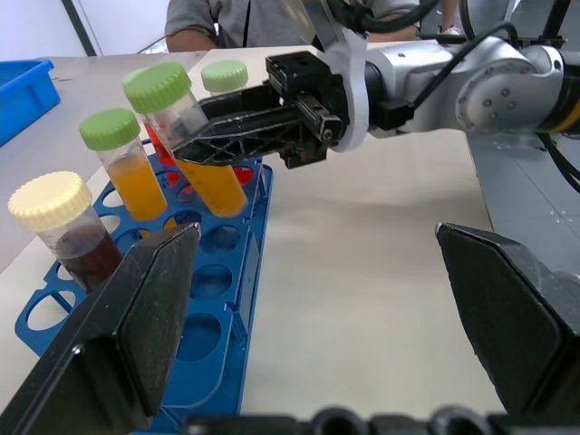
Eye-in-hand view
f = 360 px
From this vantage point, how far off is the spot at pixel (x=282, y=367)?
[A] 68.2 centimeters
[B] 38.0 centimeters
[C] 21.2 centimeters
C
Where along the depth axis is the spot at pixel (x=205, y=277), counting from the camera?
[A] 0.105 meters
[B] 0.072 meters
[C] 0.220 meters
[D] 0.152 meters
C
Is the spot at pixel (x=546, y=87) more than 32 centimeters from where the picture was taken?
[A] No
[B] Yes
A
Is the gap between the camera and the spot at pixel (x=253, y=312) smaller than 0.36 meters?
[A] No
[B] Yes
B
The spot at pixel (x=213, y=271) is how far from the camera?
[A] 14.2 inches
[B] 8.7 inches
B
